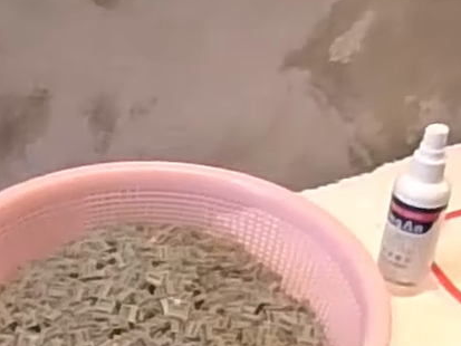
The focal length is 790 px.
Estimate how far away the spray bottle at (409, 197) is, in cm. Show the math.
Edges: (438, 124), (396, 289)
Physical size ≈ 11.8 cm
Size in pixels = √((438 − 396)² + (289 − 124)²) = 170 px
Depth = focal length × physical size / size in pixels = 790 × 11.8 / 170 = 54.8 cm
